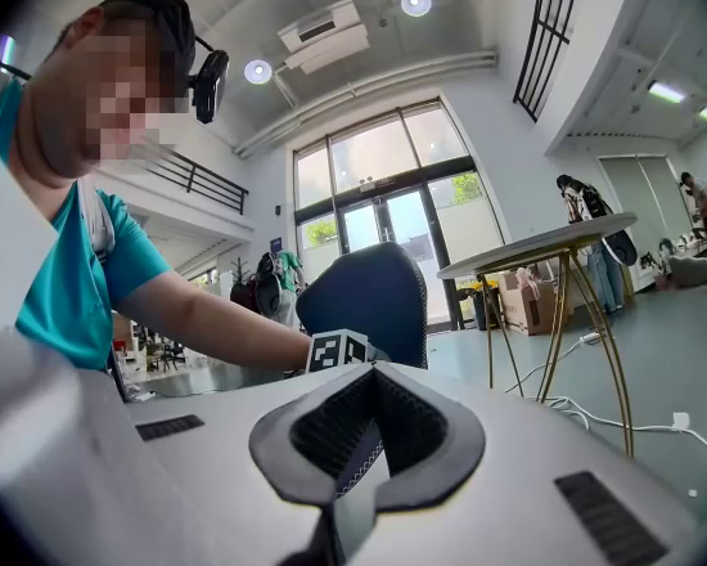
Query: Give me the depth of pixel (x=336, y=328).
Result: Approx. 60 cm
Query: Compare the depth of pixel (x=225, y=194) and pixel (x=203, y=264); which is closer to the camera?
Result: Pixel (x=225, y=194)
Query: What's the depth of pixel (x=495, y=165) in this frame?
Result: Approx. 221 cm
Query: depth of pixel (x=283, y=108)
Result: Approx. 383 cm
Query: What depth would a depth sensor at the camera report for pixel (x=495, y=134)?
Result: Approx. 218 cm
